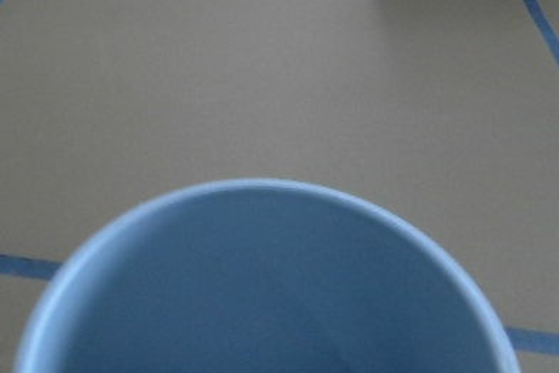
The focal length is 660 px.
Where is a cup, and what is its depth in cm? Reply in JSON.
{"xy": [330, 368], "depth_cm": 16.7}
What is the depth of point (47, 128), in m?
0.360
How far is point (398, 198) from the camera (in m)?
0.323
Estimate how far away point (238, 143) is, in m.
0.355
